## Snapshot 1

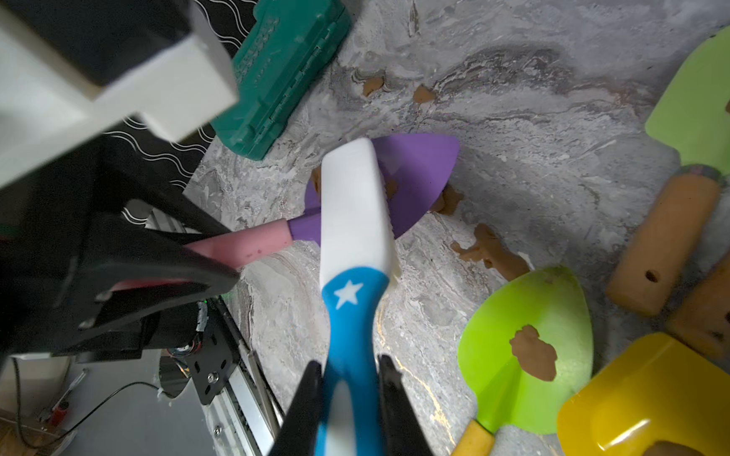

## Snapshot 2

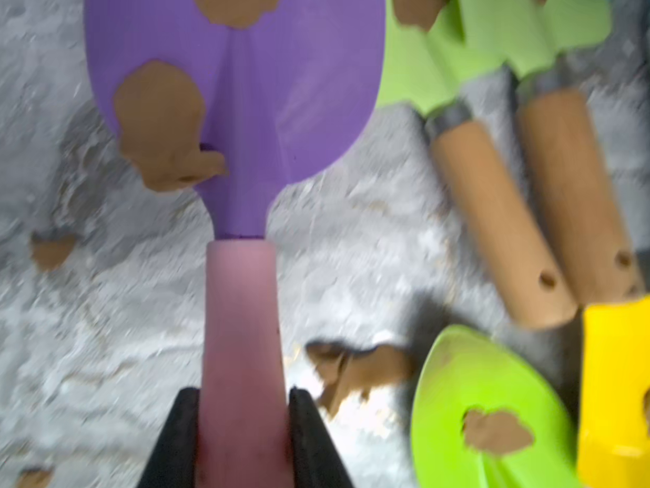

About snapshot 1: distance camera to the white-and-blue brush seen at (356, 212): 13.5 cm
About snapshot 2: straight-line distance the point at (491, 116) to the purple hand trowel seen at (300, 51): 12.3 cm
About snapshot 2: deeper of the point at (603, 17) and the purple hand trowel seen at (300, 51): the point at (603, 17)
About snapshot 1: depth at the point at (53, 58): 6.0 cm
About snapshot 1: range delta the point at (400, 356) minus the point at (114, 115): 17.2 cm
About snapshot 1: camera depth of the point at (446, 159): 16.5 cm
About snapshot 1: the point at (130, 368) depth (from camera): 43.2 cm
